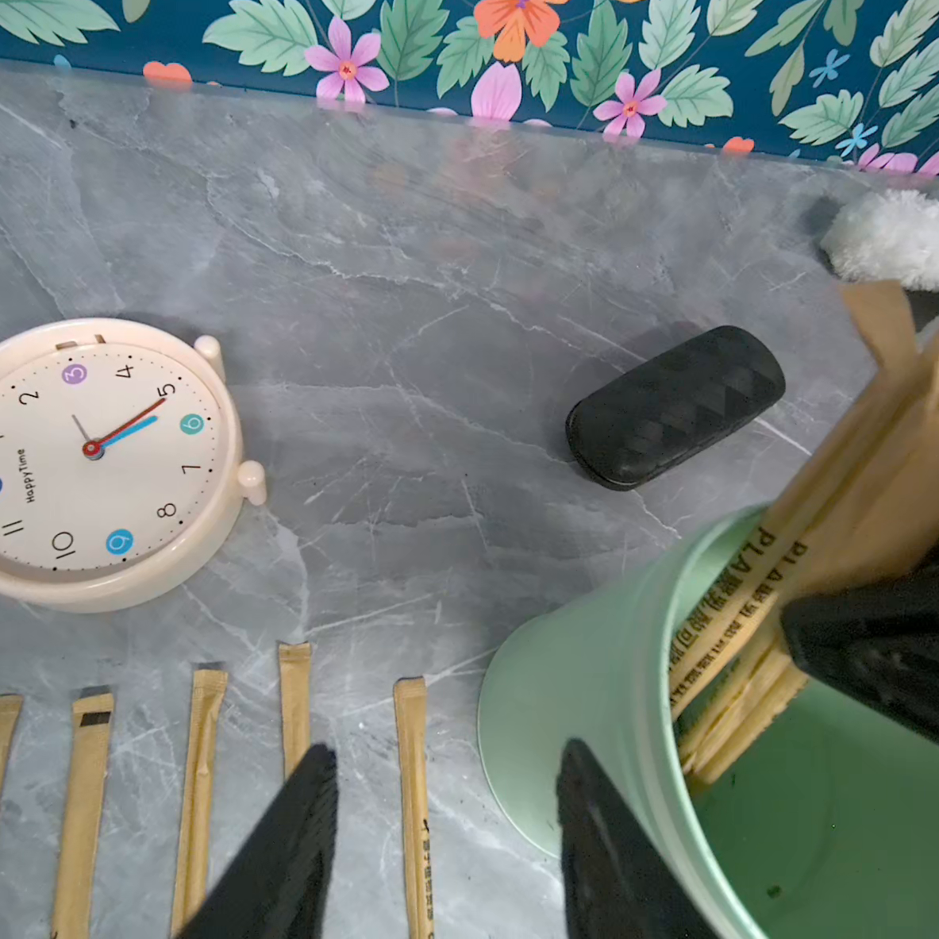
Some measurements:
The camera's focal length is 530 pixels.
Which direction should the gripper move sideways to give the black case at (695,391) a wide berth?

left

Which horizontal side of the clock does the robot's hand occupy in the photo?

right

